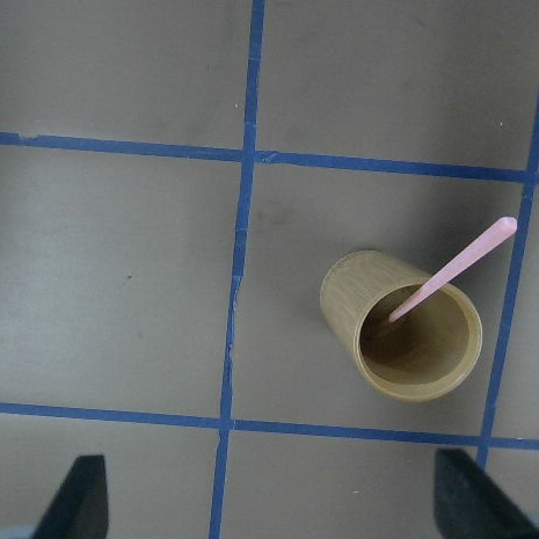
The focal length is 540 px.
**Question:** How far do the fingertips need to slide left or right to match up with the chopstick at pixel column 457, row 267? I need it in mm.
**Answer:** Right 113 millimetres

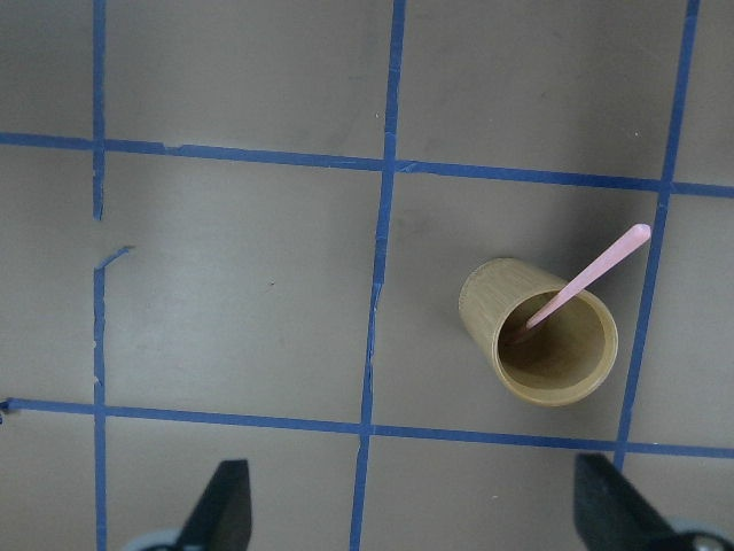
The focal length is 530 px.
**Question:** How far do the fingertips need to slide left or right to match up with the cylinder at pixel column 545, row 346? I need it in mm.
**Answer:** Right 131 millimetres

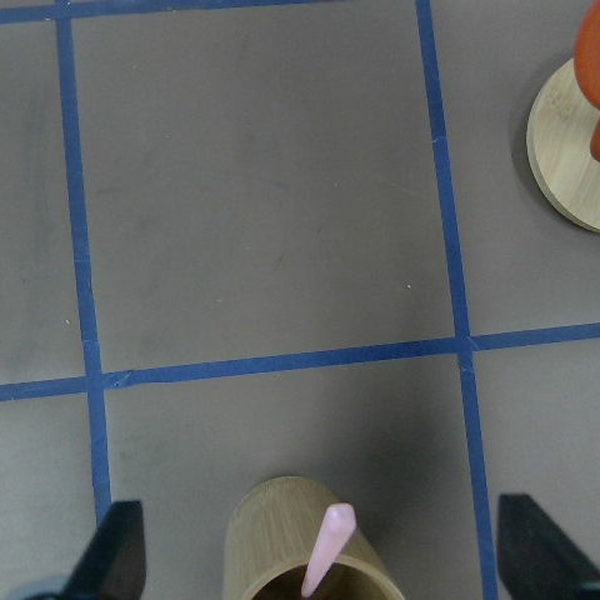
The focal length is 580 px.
**Question:** How far do the fingertips need to slide left or right to match up with the wooden stand at pixel column 590, row 175? I need it in mm.
**Answer:** Right 192 millimetres

